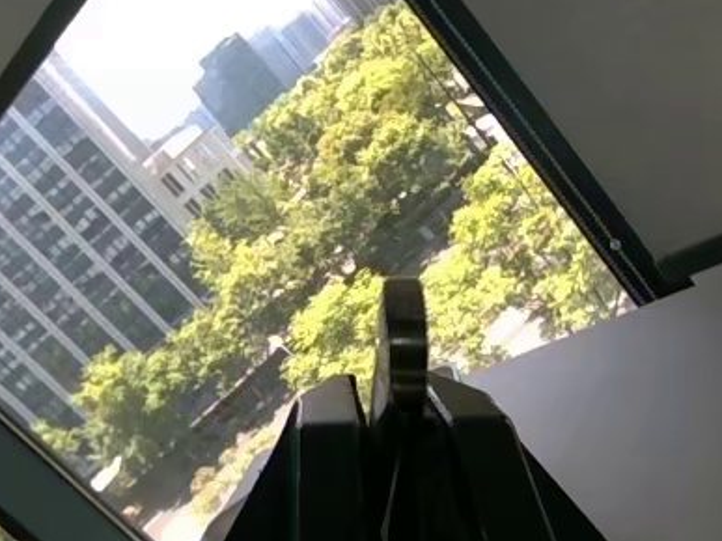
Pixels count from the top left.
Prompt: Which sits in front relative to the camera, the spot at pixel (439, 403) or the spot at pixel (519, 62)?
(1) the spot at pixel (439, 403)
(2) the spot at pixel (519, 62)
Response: (1) the spot at pixel (439, 403)

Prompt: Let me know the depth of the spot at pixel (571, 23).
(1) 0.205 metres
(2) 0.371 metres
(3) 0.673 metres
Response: (3) 0.673 metres

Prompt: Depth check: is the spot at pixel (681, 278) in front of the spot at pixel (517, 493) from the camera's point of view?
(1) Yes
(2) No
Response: (2) No

